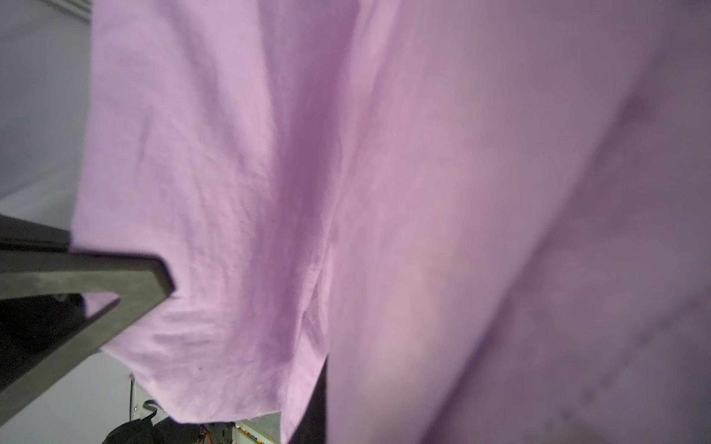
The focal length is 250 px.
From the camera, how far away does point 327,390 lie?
2.85 inches

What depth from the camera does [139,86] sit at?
7.5 cm

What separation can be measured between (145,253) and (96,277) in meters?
0.016

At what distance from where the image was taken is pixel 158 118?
77 millimetres

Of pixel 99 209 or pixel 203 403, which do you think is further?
pixel 203 403

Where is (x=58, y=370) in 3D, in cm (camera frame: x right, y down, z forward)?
(-9.7, 4.6, 8.2)

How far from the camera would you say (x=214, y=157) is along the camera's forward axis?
8.4 cm

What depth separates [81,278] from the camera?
8.0 cm

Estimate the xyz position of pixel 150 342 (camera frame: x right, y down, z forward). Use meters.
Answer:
(-0.076, 0.043, 0.093)

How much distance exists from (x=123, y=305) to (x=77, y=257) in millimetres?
20

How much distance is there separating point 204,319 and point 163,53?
86 mm

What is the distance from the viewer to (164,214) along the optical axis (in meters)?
0.081

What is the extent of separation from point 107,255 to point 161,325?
0.029 meters

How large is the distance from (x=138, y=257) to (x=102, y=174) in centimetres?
2.7

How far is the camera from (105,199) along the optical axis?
0.080 m

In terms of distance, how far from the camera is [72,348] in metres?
0.082

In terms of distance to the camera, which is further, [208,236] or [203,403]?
[203,403]

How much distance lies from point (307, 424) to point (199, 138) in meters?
0.084

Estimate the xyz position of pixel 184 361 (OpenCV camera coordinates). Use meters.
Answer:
(-0.068, 0.054, 0.101)

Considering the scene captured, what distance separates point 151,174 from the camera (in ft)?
0.258

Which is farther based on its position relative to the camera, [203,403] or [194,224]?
[203,403]
